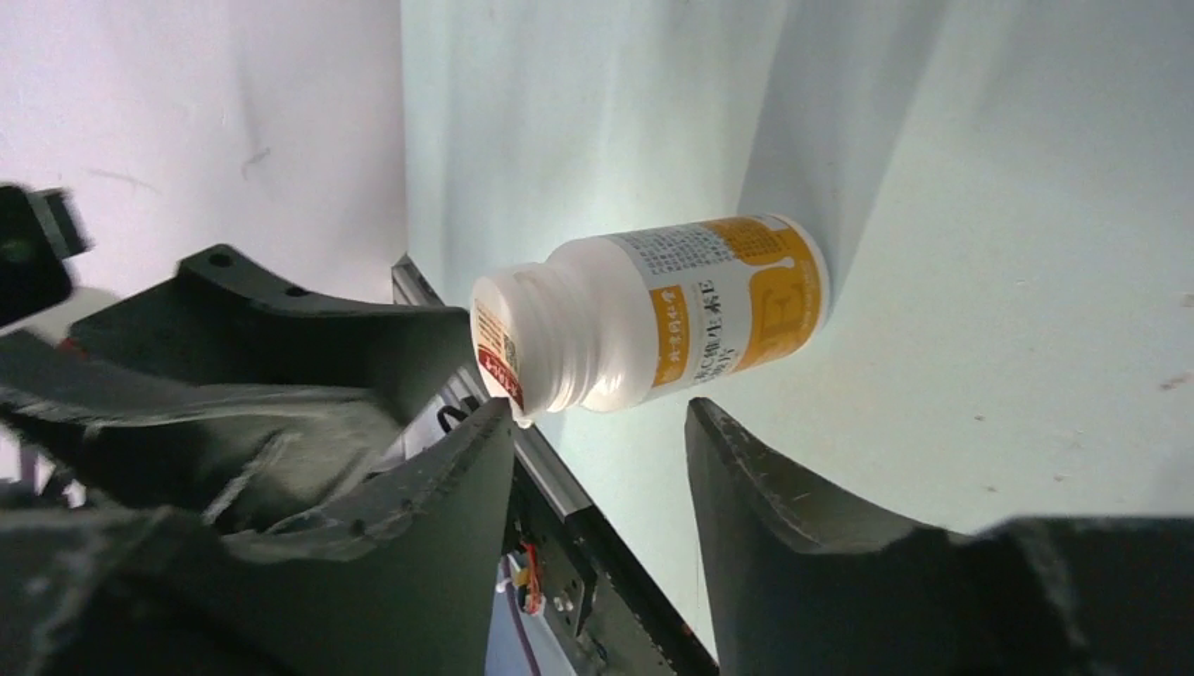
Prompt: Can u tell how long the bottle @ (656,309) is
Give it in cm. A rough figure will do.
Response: 11 cm

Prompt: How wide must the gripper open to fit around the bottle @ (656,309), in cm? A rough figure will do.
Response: 5 cm

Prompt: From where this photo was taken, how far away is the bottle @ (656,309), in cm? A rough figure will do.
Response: 16 cm

